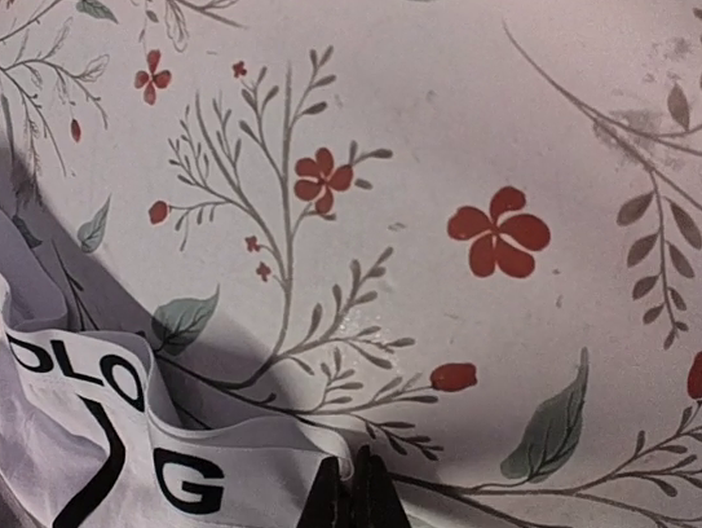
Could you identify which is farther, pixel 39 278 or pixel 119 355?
pixel 39 278

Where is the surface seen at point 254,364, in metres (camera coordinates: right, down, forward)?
(-0.024, 0.024, 0.104)

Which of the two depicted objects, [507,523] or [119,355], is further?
[119,355]

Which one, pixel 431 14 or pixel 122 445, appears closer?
pixel 431 14

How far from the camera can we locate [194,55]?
93 mm

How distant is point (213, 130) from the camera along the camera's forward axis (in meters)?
0.095

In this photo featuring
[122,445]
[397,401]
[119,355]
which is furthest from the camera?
[122,445]

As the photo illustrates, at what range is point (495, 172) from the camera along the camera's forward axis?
7.2cm

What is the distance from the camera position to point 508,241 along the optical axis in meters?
0.073

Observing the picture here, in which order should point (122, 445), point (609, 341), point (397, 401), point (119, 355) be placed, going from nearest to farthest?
point (609, 341) < point (397, 401) < point (119, 355) < point (122, 445)

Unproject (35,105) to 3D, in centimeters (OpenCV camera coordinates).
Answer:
(-11.9, -5.9, 12.9)

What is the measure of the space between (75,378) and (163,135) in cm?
8.4

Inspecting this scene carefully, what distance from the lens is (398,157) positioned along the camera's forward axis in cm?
7.8

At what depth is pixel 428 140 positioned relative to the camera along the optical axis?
2.97 inches

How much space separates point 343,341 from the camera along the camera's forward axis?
0.092 meters

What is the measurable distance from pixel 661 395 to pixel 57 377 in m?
0.168

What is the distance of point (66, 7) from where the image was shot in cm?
11.3

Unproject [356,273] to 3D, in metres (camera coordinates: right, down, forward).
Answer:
(0.001, 0.002, 0.087)

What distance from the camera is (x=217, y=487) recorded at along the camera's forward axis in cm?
10.5

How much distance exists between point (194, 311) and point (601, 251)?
9.4 centimetres

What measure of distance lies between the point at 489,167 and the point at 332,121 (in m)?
0.031

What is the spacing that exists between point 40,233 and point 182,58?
9.9cm

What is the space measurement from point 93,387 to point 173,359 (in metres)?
0.035
